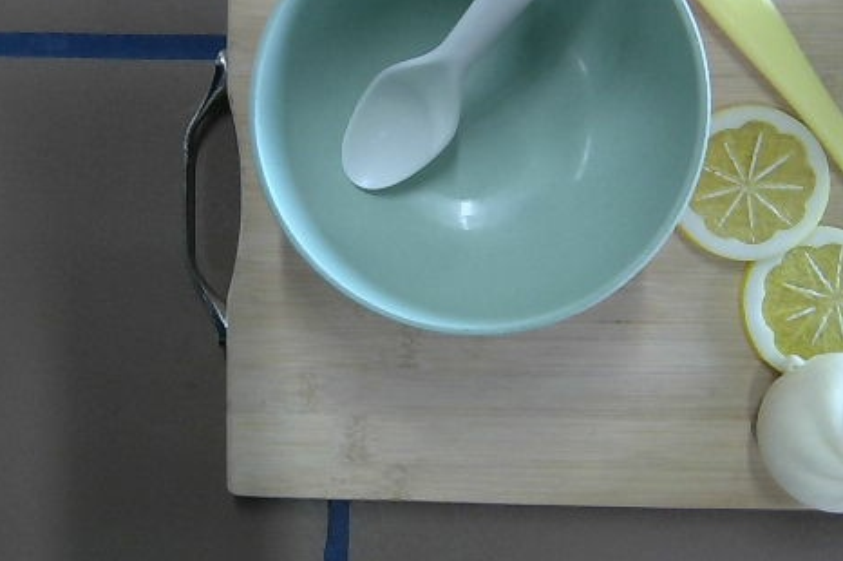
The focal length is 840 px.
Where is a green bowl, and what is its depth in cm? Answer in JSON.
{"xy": [563, 180], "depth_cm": 29.0}
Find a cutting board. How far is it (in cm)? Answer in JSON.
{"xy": [625, 404], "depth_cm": 32.4}
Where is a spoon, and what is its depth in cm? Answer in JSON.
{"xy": [407, 114], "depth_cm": 28.7}
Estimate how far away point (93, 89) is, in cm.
34.3
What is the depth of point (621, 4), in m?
0.261
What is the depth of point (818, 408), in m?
0.294
